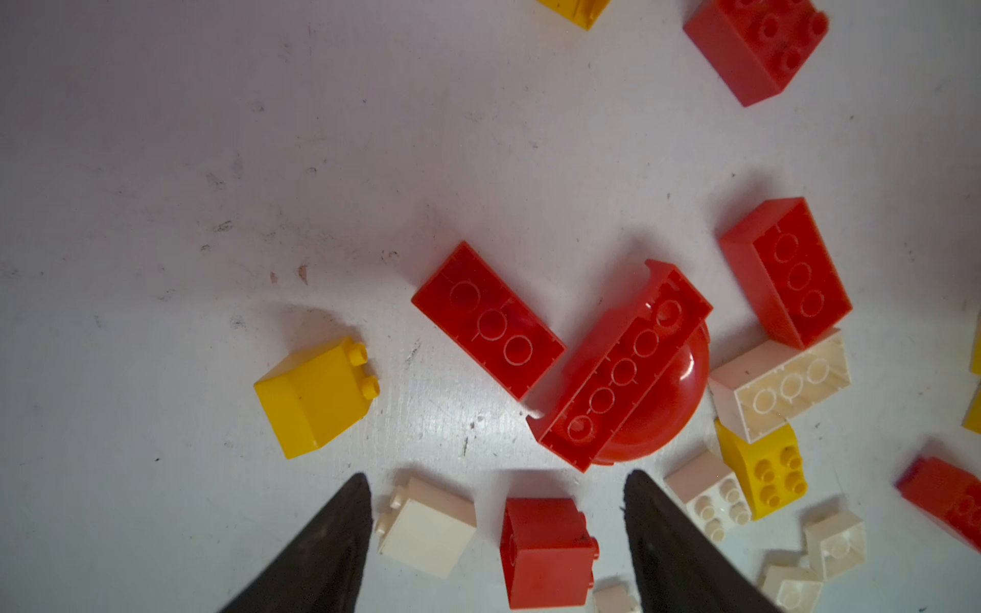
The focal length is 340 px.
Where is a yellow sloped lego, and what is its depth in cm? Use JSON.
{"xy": [584, 20], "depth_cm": 14.7}
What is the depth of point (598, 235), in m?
0.167
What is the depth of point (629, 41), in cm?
15.3
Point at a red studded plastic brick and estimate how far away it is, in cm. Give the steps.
Pixel: (465, 297)
Edge pixels: (437, 270), (545, 371)
Apparent span = sqrt((545 - 437)^2 + (371 - 270)^2) = 148 px
Real span: about 6.3 cm
Depth = focal length * real span / apparent span = 340 * 6.3 / 148 = 14.5 cm
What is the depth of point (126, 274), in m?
0.140
